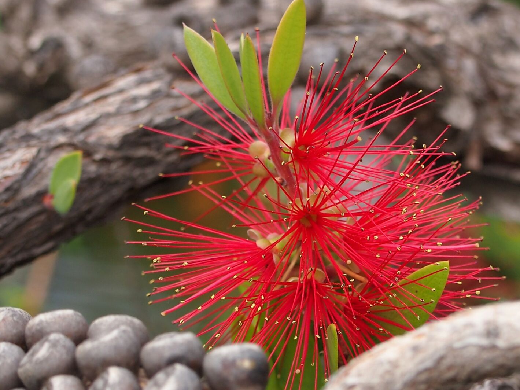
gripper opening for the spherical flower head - 5 centimetres
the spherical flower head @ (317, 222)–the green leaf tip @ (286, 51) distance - 3 centimetres
